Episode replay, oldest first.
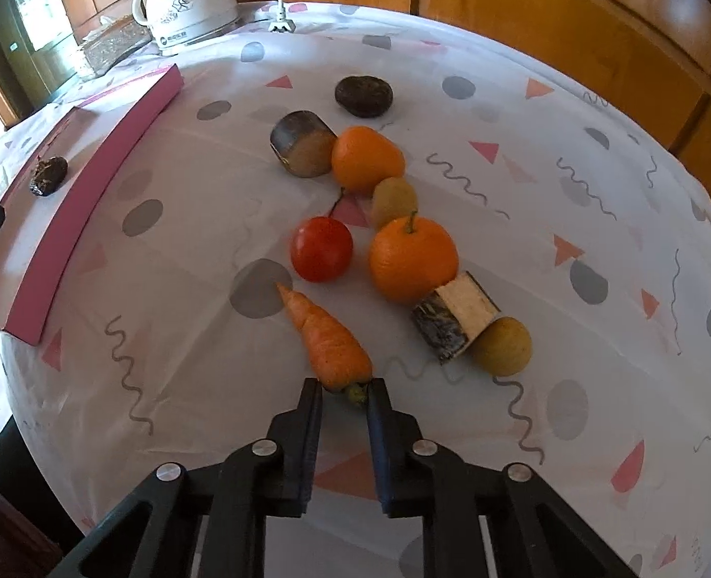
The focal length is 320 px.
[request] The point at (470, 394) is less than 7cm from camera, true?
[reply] No.
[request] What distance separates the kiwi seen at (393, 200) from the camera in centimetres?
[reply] 14.6cm.
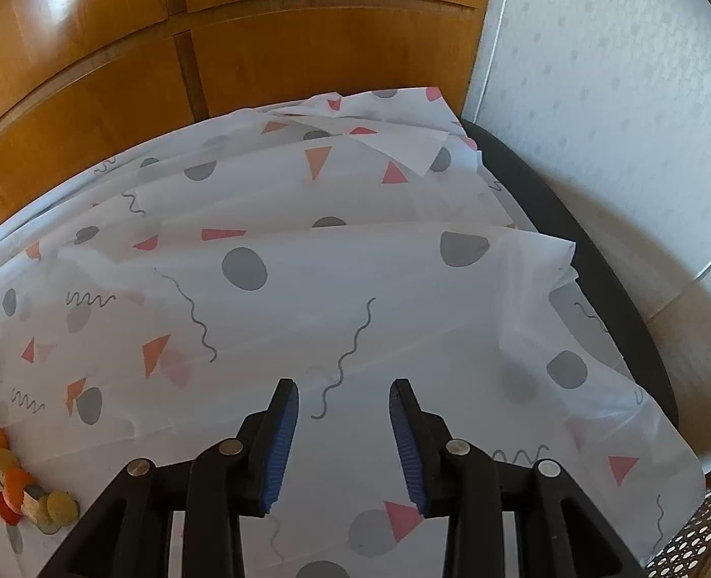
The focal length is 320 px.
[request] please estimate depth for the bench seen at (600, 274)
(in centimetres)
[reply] 25.5cm.
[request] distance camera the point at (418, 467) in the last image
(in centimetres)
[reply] 7.2cm.
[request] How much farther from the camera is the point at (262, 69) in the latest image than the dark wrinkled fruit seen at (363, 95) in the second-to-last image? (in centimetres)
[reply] 8.4cm.
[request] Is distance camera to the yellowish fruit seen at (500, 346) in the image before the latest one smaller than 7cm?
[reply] No.
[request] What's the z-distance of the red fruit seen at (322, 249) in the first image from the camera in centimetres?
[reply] 13.4cm.
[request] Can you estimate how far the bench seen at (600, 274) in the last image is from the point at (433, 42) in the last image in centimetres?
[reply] 35.3cm.
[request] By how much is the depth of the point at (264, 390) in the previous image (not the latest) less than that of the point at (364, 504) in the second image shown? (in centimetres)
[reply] 2.2cm.
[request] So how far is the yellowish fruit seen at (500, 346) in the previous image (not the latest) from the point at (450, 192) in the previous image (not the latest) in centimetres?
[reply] 10.4cm.
